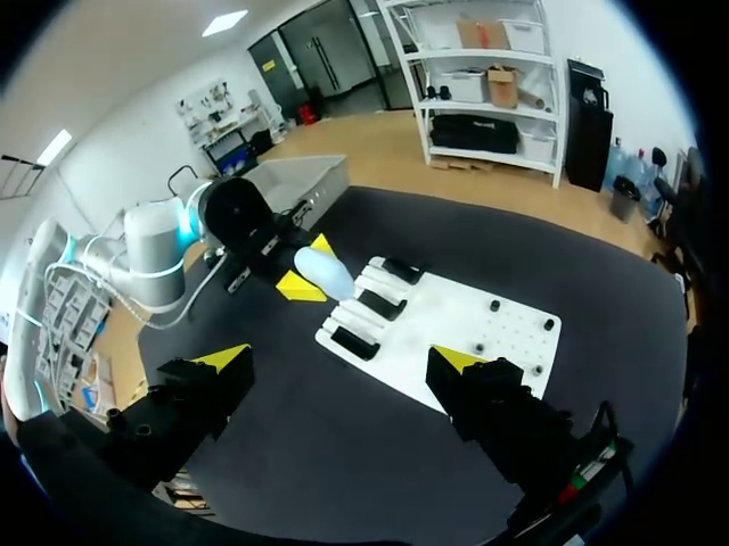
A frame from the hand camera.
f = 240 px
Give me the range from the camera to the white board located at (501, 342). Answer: ~23.0 cm.
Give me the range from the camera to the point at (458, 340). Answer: ~25.4 cm.
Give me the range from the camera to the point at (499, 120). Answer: ~141.0 cm.
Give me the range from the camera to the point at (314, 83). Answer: ~332.7 cm.
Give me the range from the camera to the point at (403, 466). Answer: ~18.4 cm.
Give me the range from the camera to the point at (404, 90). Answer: ~285.7 cm.
